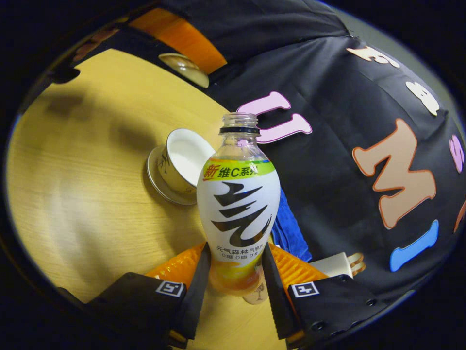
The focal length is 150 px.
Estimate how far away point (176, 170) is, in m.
0.132
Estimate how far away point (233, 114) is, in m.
0.099
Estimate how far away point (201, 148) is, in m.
0.207
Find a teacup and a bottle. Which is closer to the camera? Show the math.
Teacup: at (188, 149), depth: about 19.7 cm
Bottle: at (237, 188), depth: about 8.7 cm
Comparison: 8.7 < 19.7
Closer to the camera: bottle
